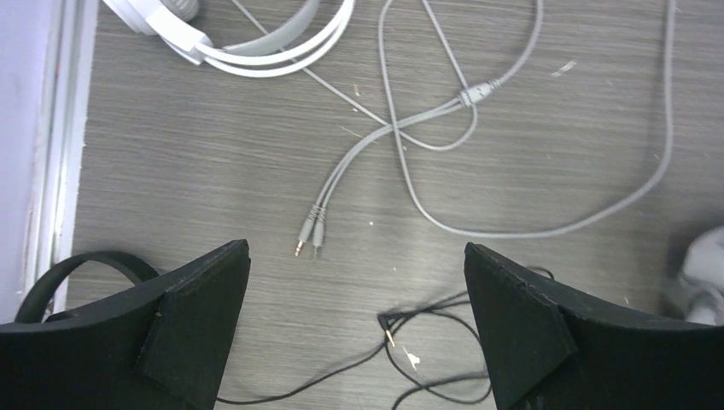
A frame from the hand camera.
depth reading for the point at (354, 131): 13.0 inches.
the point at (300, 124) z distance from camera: 13.0 inches.
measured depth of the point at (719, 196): 12.8 inches.
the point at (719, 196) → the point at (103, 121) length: 21.9 inches.
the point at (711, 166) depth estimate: 12.8 inches.
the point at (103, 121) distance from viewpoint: 13.1 inches.
